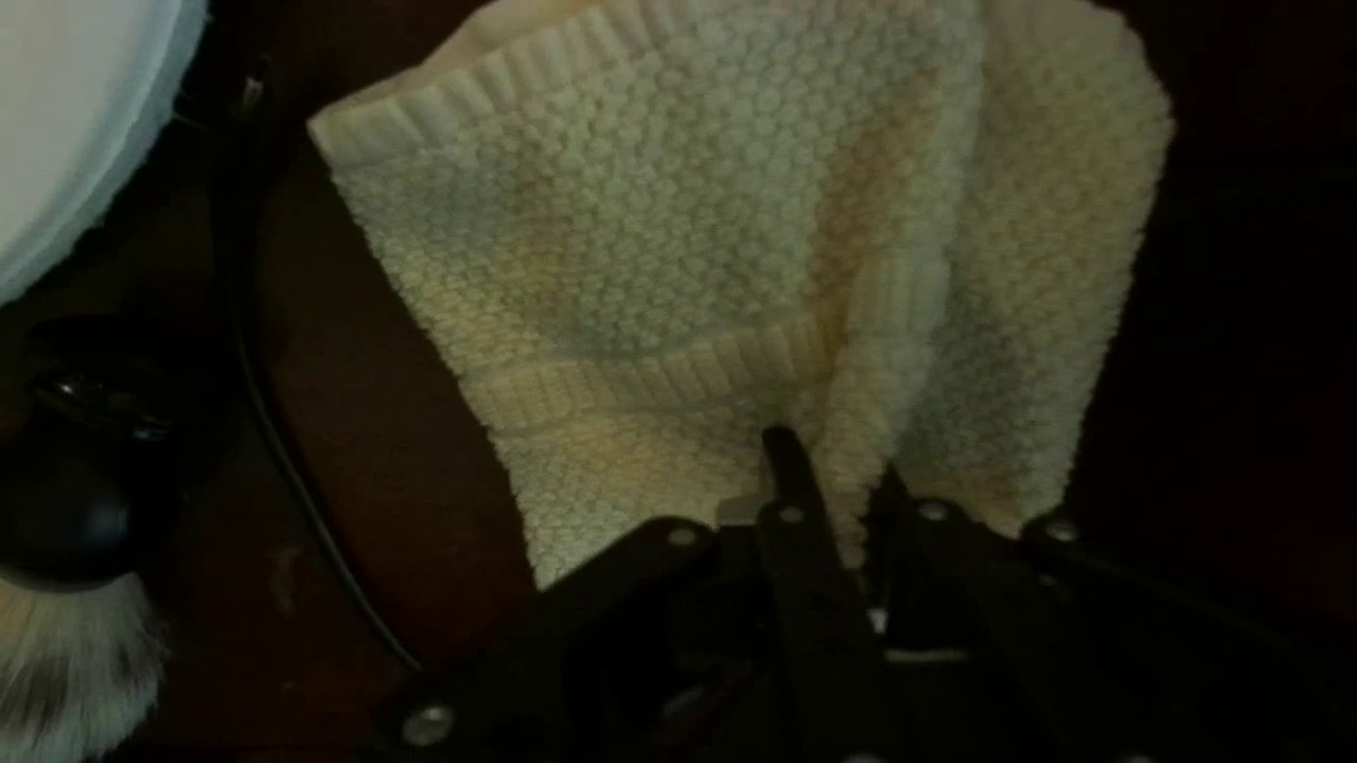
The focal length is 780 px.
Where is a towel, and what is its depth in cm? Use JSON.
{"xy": [656, 233], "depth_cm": 15.3}
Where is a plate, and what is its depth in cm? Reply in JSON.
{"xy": [74, 117], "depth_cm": 13.3}
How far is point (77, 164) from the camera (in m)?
0.14
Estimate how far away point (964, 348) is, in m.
0.15
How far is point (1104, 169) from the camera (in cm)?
14.0
